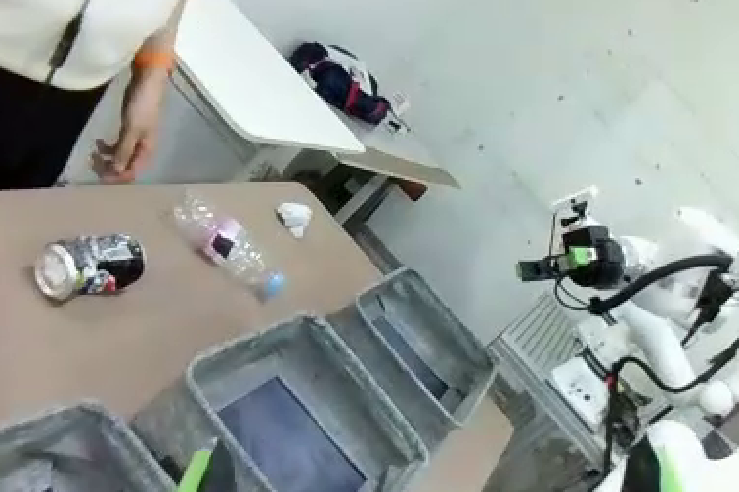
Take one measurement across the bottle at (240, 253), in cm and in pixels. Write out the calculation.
True span ≈ 17.9 cm
Edge pixels: (178, 205), (283, 286)
Apparent span = √((283 - 178)² + (286 - 205)²) = 133 px
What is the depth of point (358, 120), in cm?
274.8
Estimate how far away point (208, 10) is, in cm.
168.8
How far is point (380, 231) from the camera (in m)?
4.072
